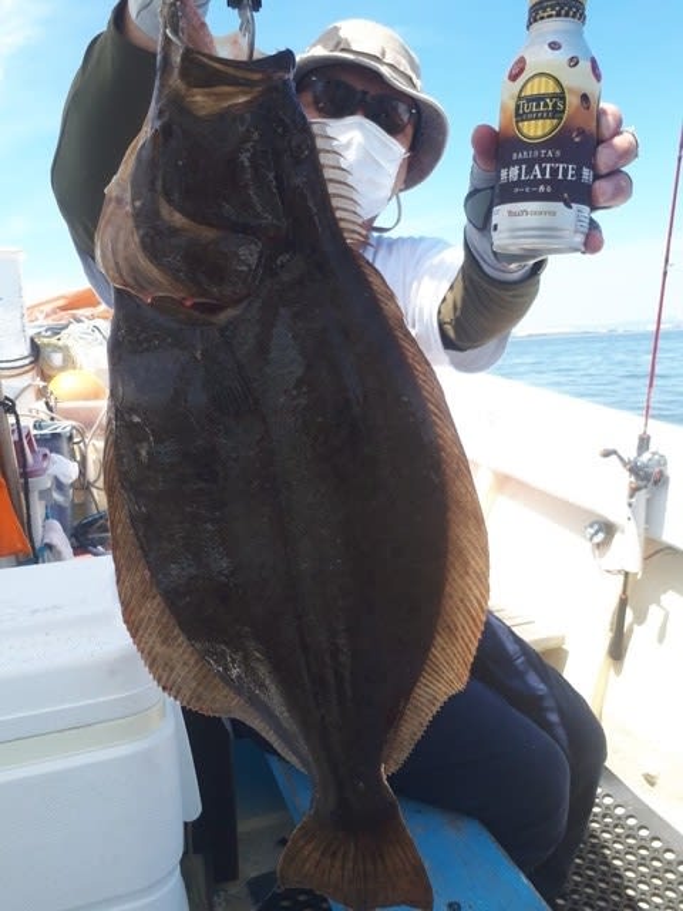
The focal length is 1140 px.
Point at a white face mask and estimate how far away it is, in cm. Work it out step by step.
Location: (367, 160)
Edge pixels: (352, 117), (384, 207)
Size in pixels = sqrt((384 - 352)**2 + (207 - 117)**2) = 96 px
True size ~ 10.6 cm
Depth = focal length * true size / size in pixels = 1140 * 10.6 / 96 = 125.9 cm
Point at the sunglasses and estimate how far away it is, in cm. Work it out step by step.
Location: (357, 101)
Edge pixels: (298, 86), (411, 118)
Size in pixels = sqrt((411 - 298)**2 + (118 - 86)**2) = 117 px
True size ~ 14.1 cm
Depth = focal length * true size / size in pixels = 1140 * 14.1 / 117 = 137.4 cm
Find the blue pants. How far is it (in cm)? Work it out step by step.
Location: (512, 756)
Edge pixels: (490, 617), (552, 898)
Size in pixels = sqrt((552 - 490)**2 + (898 - 617)**2) = 288 px
True size ~ 33.2 cm
Depth = focal length * true size / size in pixels = 1140 * 33.2 / 288 = 131.4 cm
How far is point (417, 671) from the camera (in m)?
0.953
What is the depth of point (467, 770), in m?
1.287
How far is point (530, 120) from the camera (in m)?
1.027
